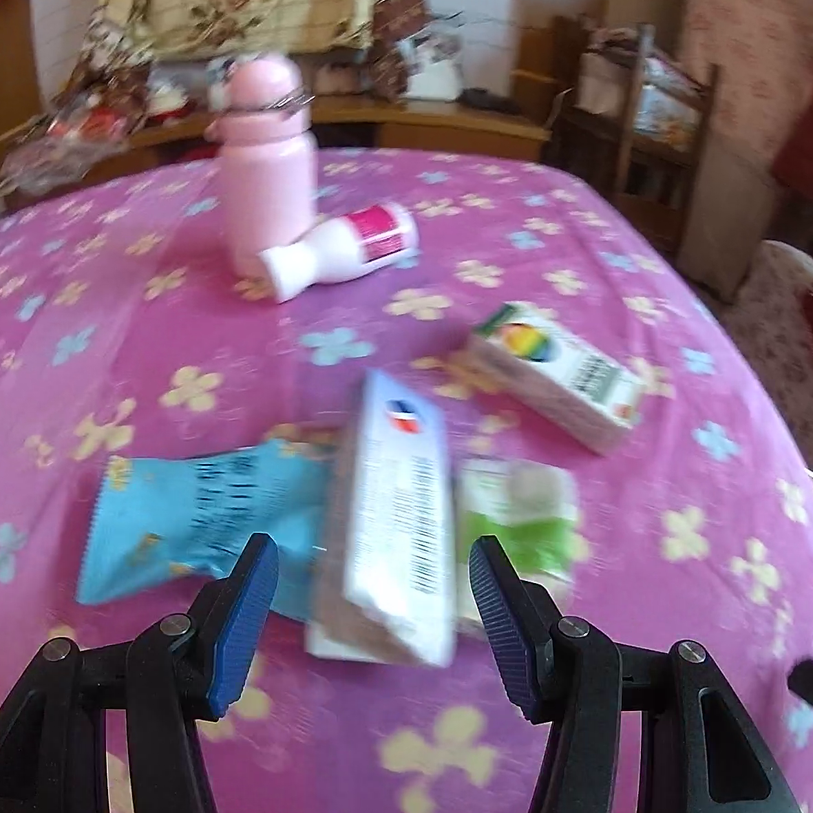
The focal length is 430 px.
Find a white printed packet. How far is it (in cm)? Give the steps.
Location: (400, 504)
Edges: (326, 513), (454, 523)
Size in pixels = sqrt((454 - 326)^2 + (523 - 513)^2) = 128 px
Physical size: about 5.2 cm
Distance = focal length * physical size / size in pixels = 430 * 5.2 / 128 = 17.5 cm
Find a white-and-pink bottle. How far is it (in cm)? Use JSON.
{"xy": [345, 249], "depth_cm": 26.9}
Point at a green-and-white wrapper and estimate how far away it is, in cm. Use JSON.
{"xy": [524, 504], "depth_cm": 17.6}
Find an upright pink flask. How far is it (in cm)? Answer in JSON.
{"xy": [269, 166], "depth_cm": 22.8}
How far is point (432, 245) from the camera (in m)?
0.343
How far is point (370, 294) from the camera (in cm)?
29.3
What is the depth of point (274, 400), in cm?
23.1
